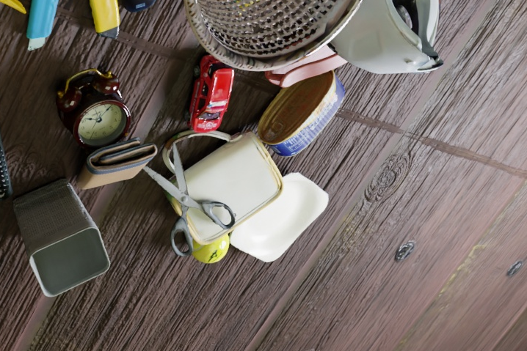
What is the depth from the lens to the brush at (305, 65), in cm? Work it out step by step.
Edge pixels: (271, 83), (336, 54)
True span across the line of sight ≈ 10.1 cm
Apparent span = √((336 - 271)² + (83 - 54)²) = 71 px
Focal length ≈ 670 px
Distance = focal length × true span / apparent span = 670 × 10.1 / 71 = 95.3 cm
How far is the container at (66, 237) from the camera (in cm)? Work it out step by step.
Edge pixels: (37, 188), (81, 284)
True span across the line of sight ≈ 13.7 cm
Apparent span = √((81 - 37)² + (284 - 188)²) = 106 px
Distance = focal length × true span / apparent span = 670 × 13.7 / 106 = 86.6 cm
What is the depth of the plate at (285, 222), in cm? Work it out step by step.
Edge pixels: (313, 181), (247, 254)
True span across the line of sight ≈ 16.4 cm
Apparent span = √((313 - 247)² + (254 - 181)²) = 98 px
Distance = focal length × true span / apparent span = 670 × 16.4 / 98 = 112.1 cm
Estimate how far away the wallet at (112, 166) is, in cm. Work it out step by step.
Edge pixels: (79, 174), (157, 152)
True span across the line of sight ≈ 10.7 cm
Apparent span = √((157 - 79)² + (174 - 152)²) = 81 px
Distance = focal length × true span / apparent span = 670 × 10.7 / 81 = 88.5 cm
